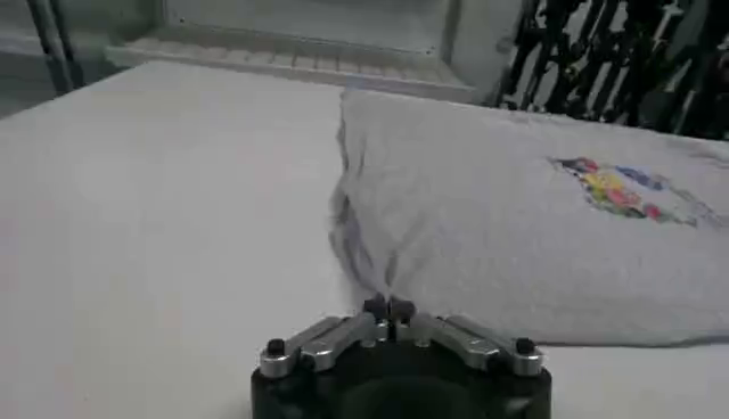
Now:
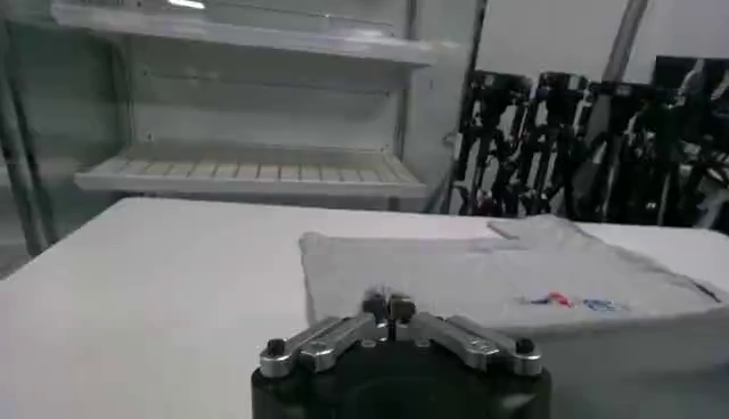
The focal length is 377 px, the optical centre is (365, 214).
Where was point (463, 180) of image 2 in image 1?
[513, 94]
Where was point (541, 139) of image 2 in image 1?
[615, 47]
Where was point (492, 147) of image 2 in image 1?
[554, 52]
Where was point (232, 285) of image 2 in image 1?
[259, 141]
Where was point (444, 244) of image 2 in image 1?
[493, 133]
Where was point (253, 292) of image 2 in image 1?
[281, 149]
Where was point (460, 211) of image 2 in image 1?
hidden
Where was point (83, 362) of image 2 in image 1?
[101, 186]
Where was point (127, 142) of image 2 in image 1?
[158, 24]
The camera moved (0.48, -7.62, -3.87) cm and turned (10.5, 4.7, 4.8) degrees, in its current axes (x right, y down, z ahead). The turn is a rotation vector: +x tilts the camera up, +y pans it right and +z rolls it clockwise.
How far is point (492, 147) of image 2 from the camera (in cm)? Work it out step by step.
Match in image 1: (554, 52)
Lens distortion: small
Corrected for the turn = (554, 52) rotated by (-10.5, -4.7, -4.8) degrees = (497, 120)
Disparity in y = 120 - 147 = -27 px
Pixels from centre = 120 - 214 = -94 px
Depth = (focal length · move down - pixels from centre · move ahead) / disparity = (377 · (-7.62) - (-94) · (-3.87)) / (-27) = (-2872.74 - 363.78) / (-27) = -3236.52 / (-27) = 119.9 cm
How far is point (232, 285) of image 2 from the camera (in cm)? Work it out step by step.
Match in image 1: (259, 141)
Lens distortion: small
Corrected for the turn = (259, 141) rotated by (-10.5, -4.7, -4.8) degrees = (224, 220)
Disparity in y = 220 - 285 = -65 px
Pixels from centre = 220 - 214 = 6 px
Depth = (focal length · move down - pixels from centre · move ahead) / disparity = (377 · (-7.62) - 6 · (-3.87)) / (-65) = (-2872.74 - (-23.22)) / (-65) = -2849.52 / (-65) = 43.8 cm
